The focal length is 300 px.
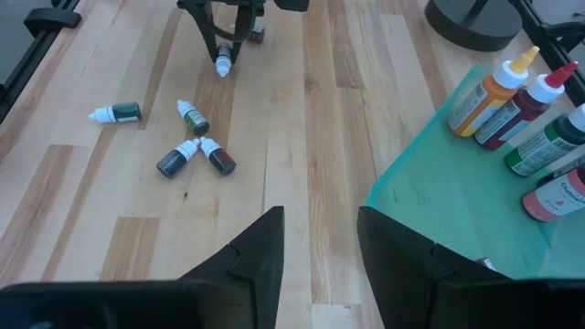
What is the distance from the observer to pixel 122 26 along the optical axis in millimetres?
402

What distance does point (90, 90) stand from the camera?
339mm

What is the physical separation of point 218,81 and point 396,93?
23.4 cm

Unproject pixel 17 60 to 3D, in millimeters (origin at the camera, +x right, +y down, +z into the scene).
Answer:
(-328, -125, 350)

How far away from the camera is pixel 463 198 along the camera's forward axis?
0.327 m

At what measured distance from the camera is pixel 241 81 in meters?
0.376

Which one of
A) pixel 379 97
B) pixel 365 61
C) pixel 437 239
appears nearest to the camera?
pixel 437 239

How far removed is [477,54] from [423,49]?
0.305 ft

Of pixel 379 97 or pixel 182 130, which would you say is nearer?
pixel 182 130

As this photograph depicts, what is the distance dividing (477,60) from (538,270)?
0.321 m

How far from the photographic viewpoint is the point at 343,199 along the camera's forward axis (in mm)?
309

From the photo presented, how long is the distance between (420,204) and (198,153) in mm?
243

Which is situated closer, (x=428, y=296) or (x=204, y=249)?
(x=428, y=296)

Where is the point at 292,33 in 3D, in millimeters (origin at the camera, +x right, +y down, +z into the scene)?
(-1, -197, 439)

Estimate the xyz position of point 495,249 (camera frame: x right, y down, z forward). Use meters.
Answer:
(0.207, 0.086, 0.300)

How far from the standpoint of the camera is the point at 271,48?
1.362 feet

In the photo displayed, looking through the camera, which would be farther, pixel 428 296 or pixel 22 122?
pixel 22 122

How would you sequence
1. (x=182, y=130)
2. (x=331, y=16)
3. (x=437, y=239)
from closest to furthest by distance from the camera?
(x=437, y=239) → (x=182, y=130) → (x=331, y=16)

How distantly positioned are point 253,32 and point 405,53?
22.9cm

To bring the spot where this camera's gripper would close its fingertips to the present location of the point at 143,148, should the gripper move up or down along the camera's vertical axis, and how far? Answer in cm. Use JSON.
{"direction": "up", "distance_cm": 3.7}

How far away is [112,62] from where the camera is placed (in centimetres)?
36.6

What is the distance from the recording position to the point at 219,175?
305 mm

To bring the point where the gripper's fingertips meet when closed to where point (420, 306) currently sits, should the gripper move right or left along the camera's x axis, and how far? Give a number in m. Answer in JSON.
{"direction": "right", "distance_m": 0.017}

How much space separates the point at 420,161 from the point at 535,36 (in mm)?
378

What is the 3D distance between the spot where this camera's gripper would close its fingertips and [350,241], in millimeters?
191

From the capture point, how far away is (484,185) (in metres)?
0.340

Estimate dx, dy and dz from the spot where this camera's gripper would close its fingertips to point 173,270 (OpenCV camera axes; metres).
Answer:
(-0.114, 0.071, 0.145)
